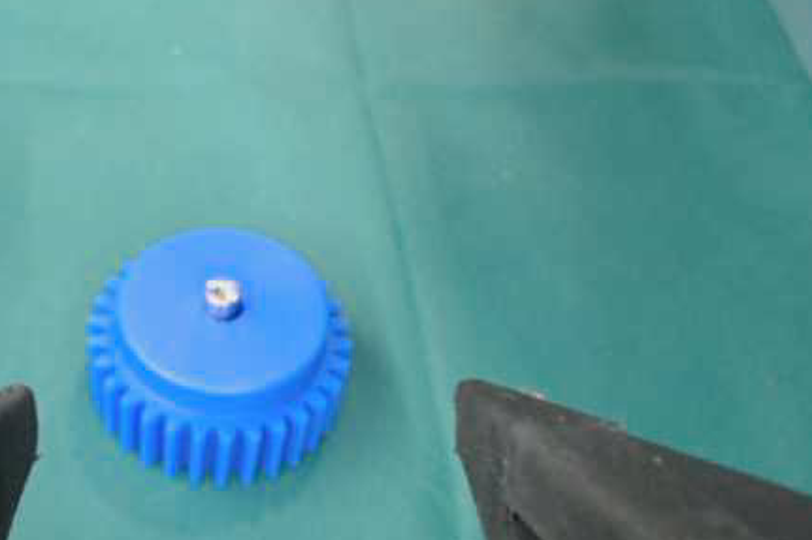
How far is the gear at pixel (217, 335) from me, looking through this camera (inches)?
Approximately 16.2 inches
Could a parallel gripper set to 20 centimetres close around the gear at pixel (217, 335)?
Yes
